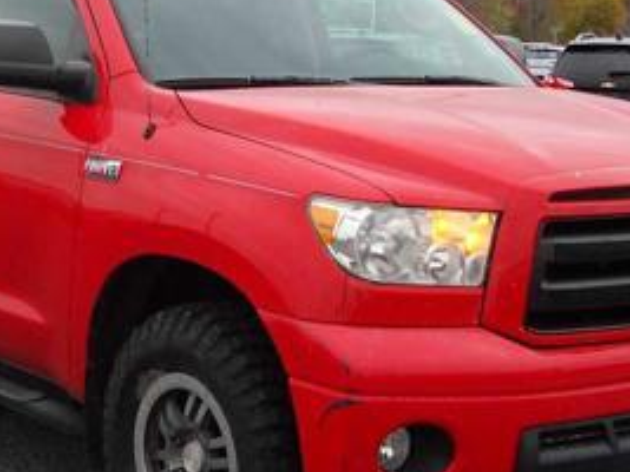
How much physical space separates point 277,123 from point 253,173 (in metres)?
0.20

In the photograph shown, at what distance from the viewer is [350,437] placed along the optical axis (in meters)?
3.38

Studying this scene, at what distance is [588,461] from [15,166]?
6.44ft

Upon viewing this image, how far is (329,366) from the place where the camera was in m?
3.38

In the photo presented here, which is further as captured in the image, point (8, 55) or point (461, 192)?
point (8, 55)

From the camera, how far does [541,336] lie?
11.5 feet

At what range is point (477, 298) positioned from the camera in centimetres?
345

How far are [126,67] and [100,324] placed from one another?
0.75 meters

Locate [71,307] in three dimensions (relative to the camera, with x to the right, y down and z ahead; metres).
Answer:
(-0.70, 0.21, 4.19)

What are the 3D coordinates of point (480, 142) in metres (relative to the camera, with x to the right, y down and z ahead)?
(0.41, -0.23, 3.69)

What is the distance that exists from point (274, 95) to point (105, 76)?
1.67 feet

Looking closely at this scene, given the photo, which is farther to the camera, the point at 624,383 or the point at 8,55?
the point at 8,55

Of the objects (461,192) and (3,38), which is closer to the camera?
(461,192)

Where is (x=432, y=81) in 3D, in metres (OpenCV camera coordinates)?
(0.38, -0.50, 4.76)

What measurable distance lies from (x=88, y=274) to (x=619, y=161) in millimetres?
1485

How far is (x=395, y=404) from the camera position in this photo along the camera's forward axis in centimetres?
336

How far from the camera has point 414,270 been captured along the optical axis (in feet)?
11.3

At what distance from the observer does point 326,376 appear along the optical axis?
11.1 feet

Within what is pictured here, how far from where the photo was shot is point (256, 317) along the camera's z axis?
372cm

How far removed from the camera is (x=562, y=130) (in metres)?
3.95

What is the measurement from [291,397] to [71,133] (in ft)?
3.89
